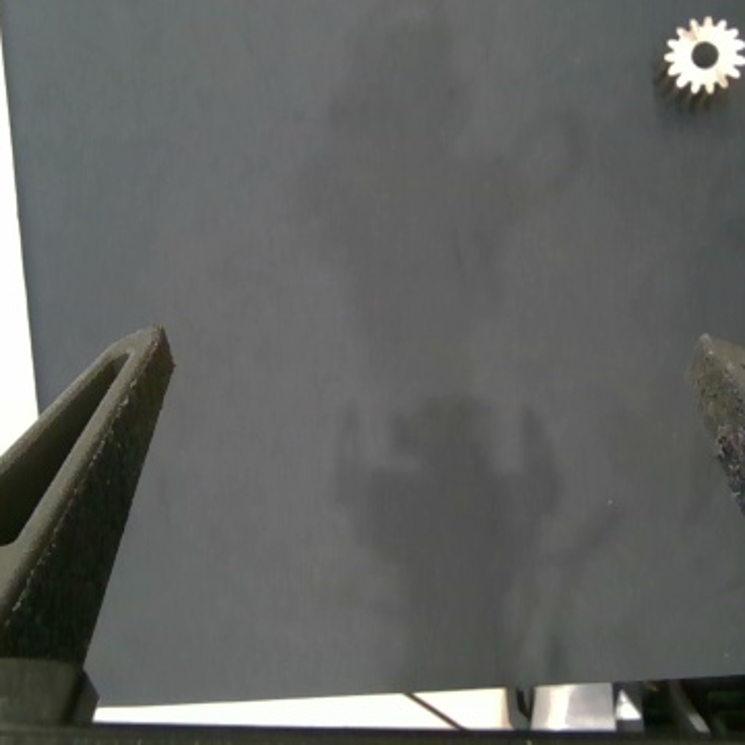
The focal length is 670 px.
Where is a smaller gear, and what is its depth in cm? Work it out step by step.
Pixel: (702, 61)
Opposite edges: (665, 56), (741, 56)
Apparent size = 741 − 665 = 76 px
Real size ≈ 4.1 cm
Depth = focal length × real size ÷ apparent size = 670 × 4.1 ÷ 76 = 36.1 cm
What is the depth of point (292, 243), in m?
0.422
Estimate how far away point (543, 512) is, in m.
0.406
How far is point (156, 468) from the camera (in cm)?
43.2
